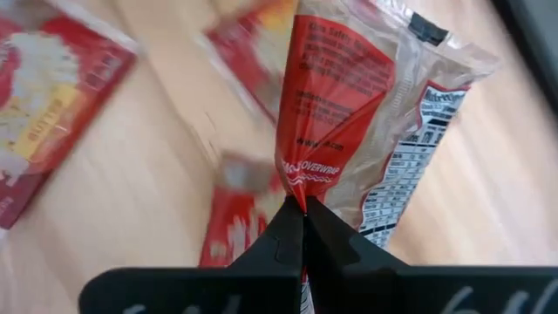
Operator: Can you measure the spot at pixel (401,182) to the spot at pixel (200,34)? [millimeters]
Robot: Best guess: 213 millimeters.
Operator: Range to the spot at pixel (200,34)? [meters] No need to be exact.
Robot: Close to 0.25 meters.
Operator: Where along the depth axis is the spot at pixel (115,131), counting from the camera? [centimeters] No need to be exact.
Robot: 23 centimeters from the camera.
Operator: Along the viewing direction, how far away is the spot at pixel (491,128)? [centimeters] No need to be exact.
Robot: Roughly 32 centimeters from the viewpoint.
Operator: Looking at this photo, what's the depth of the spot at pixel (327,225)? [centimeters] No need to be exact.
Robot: Around 8 centimeters.
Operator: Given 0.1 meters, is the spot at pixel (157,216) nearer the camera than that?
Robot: nope
